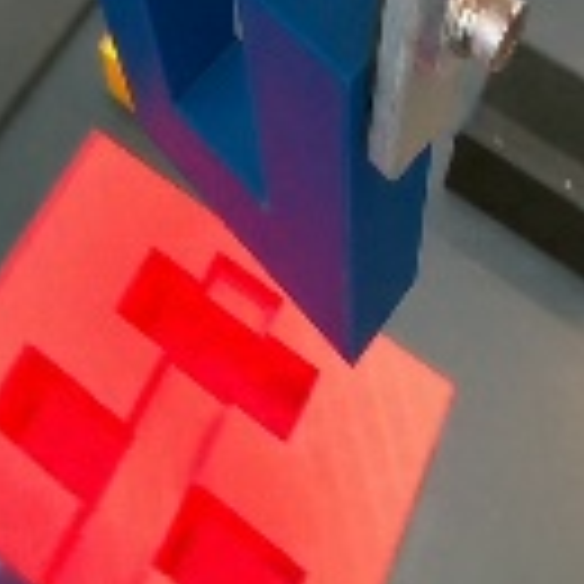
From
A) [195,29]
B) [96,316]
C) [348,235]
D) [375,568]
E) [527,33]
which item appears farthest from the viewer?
[527,33]

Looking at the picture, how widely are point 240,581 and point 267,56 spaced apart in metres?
0.272

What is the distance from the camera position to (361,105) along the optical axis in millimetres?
134

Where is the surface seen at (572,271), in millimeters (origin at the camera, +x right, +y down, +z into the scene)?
(180, -10, 450)

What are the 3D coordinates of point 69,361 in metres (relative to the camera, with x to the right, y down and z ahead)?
(-0.113, 0.026, 0.363)

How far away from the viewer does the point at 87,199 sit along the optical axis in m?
0.393

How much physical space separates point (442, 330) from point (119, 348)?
0.194 meters

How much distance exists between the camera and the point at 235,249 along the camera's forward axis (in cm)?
38.7

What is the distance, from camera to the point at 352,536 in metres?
0.340

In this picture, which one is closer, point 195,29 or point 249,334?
point 195,29

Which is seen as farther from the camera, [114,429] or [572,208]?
[572,208]

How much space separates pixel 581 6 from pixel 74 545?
453 mm

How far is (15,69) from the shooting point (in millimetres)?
470

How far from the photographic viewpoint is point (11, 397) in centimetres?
36.8

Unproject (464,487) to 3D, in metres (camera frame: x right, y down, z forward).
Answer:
(0.097, 0.082, 0.403)

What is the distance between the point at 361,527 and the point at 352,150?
0.227 metres

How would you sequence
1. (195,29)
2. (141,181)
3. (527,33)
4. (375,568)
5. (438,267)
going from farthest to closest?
1. (527,33)
2. (438,267)
3. (141,181)
4. (375,568)
5. (195,29)

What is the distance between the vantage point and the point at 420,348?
0.430 m

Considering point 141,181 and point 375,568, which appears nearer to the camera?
point 375,568

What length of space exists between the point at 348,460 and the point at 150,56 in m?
0.201

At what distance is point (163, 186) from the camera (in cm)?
39.8

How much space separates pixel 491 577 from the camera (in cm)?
38.8

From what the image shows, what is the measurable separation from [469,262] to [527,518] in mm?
121
